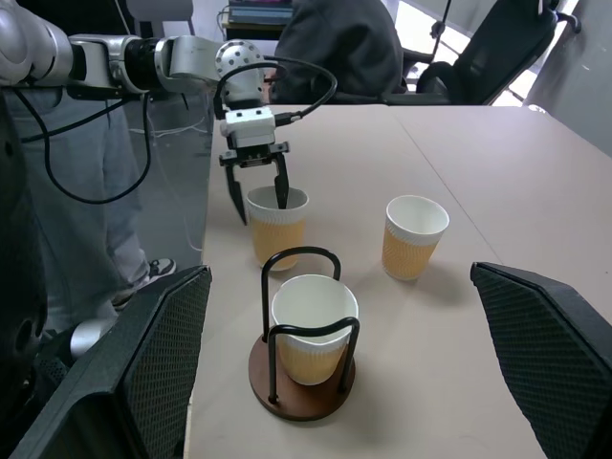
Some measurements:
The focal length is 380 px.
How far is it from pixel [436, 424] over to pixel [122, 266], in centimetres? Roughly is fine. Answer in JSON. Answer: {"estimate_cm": 104}
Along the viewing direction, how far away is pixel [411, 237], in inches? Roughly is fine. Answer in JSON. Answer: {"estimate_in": 16}
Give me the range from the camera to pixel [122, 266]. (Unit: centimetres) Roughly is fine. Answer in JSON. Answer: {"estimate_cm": 113}
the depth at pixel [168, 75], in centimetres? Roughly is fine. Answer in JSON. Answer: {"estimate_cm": 44}
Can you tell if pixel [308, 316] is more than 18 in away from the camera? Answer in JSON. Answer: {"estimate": false}
